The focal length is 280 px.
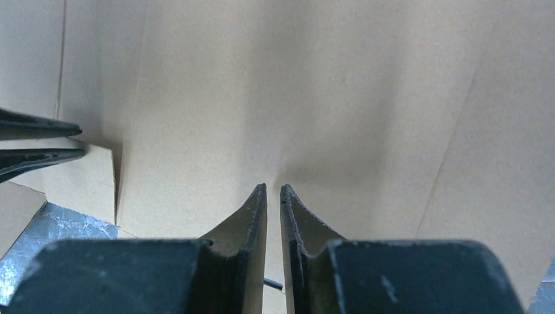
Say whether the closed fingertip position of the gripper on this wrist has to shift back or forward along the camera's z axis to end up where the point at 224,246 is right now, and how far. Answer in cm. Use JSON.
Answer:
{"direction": "back", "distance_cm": 7.9}

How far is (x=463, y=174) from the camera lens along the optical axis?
0.138 metres

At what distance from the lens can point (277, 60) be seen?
0.494ft

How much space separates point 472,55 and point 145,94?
0.176 meters

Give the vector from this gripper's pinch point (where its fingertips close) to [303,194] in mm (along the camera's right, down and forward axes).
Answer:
(17, 4, 10)

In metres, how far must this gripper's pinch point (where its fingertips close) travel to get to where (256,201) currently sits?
0.035

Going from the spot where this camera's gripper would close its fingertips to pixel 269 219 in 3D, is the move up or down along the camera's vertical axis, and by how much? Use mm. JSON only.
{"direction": "down", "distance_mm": 19}

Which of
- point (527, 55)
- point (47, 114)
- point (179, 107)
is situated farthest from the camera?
point (47, 114)

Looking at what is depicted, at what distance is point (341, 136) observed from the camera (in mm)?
149

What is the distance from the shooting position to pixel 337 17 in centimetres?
14.0

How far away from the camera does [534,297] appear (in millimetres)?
141

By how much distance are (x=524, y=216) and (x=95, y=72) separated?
10.00 inches

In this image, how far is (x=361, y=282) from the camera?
0.031 meters

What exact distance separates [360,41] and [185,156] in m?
0.118

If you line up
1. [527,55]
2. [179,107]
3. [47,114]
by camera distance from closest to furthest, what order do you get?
[527,55], [179,107], [47,114]

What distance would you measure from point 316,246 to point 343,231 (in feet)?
0.297

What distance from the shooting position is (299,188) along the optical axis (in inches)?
6.27

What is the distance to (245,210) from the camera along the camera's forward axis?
0.105 m

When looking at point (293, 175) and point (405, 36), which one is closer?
point (405, 36)

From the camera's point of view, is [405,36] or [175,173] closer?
[405,36]

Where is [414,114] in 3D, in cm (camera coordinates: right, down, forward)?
(6.8, -2.1, 13.8)

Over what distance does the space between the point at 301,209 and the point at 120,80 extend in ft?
0.474

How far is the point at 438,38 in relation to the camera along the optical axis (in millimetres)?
131

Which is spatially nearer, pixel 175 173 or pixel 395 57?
pixel 395 57

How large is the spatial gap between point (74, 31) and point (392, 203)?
0.219 meters

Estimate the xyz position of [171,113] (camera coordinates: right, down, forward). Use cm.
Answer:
(-6.3, -2.7, 17.1)

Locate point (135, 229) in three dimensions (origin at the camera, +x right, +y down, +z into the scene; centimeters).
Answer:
(-9.6, 4.9, 19.2)
